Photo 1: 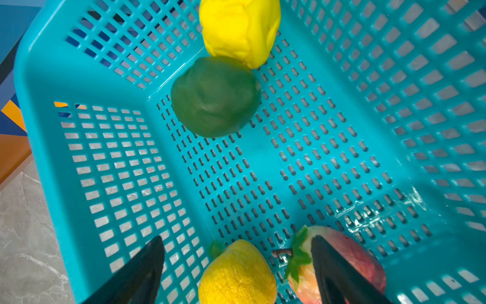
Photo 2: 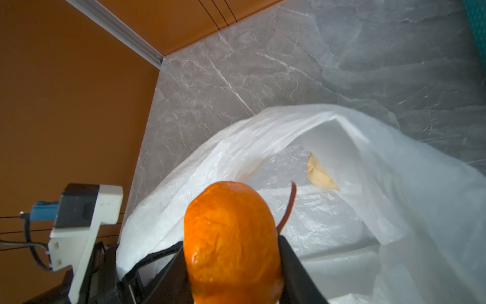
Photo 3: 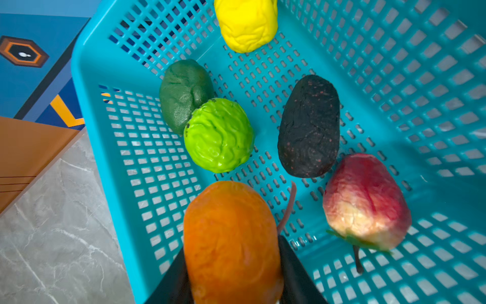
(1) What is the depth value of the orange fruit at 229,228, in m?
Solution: about 0.069 meters
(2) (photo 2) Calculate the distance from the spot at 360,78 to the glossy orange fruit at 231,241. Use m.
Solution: about 0.376 meters
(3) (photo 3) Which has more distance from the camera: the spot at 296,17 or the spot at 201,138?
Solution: the spot at 296,17
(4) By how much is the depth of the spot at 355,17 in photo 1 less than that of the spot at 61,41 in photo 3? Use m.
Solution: 0.132 meters
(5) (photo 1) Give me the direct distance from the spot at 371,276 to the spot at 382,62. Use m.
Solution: about 0.134 meters
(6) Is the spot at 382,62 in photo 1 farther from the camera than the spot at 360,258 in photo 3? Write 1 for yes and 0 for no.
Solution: 0
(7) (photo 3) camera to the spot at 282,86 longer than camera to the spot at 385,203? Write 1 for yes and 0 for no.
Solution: 1
